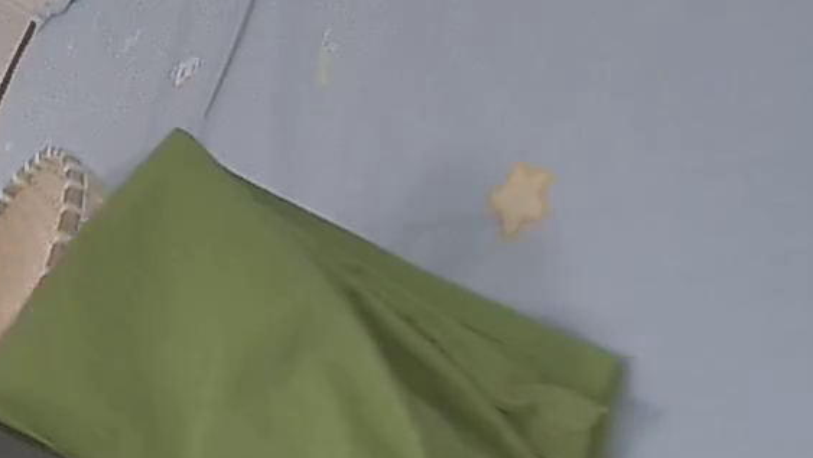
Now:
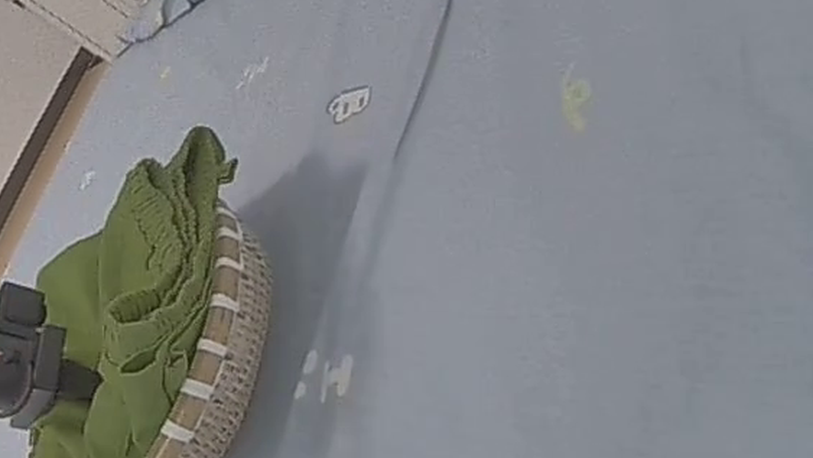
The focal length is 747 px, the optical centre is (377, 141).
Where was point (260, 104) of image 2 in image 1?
[129, 74]
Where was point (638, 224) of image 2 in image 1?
[344, 164]
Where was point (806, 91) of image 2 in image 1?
[473, 45]
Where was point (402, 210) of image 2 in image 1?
hidden
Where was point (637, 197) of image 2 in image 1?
[348, 141]
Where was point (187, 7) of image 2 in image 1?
out of view
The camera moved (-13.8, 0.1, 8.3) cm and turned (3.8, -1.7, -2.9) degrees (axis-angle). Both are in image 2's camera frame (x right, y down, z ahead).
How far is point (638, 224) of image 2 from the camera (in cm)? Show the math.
In image 1: (344, 164)
Lens distortion: too large to triangulate
Estimated depth: about 35.8 cm
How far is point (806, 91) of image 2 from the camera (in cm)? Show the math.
In image 1: (473, 45)
Lens distortion: too large to triangulate
Estimated depth: about 32.7 cm
